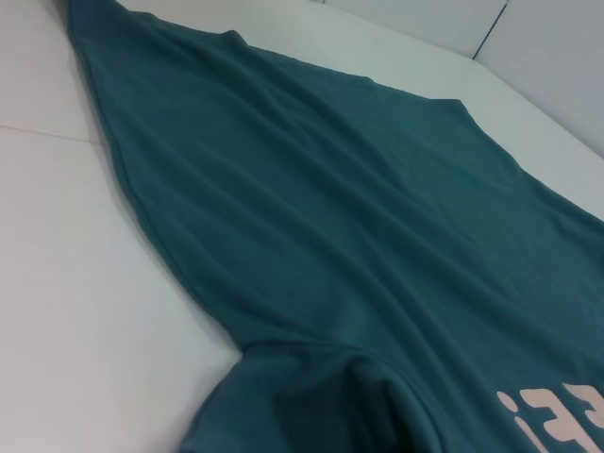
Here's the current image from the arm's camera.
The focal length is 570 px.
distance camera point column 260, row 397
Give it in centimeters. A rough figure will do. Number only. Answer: 24
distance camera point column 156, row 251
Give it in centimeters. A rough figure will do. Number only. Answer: 29
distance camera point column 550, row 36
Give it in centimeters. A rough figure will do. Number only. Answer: 104
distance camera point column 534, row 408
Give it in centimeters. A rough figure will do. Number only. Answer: 31
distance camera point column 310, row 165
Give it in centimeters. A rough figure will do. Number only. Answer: 44
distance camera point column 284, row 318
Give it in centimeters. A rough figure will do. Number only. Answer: 27
